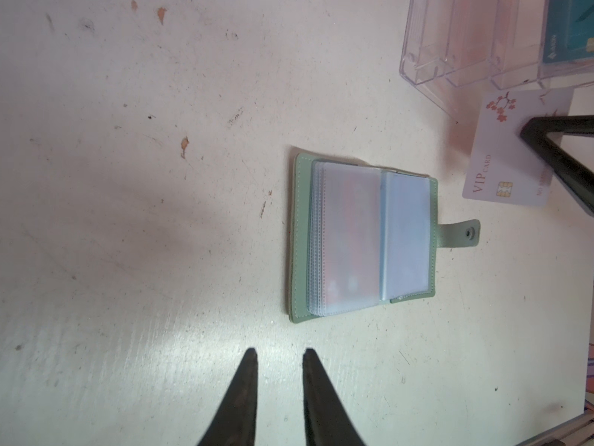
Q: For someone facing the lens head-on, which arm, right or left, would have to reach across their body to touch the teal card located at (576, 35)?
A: right
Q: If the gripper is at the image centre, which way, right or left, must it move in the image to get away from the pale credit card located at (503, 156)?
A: left
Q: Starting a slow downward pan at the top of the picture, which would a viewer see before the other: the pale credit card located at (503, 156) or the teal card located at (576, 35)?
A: the teal card
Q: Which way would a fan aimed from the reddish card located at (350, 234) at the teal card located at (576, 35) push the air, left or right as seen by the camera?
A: right
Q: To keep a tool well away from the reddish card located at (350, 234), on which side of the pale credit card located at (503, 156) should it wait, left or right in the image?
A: right
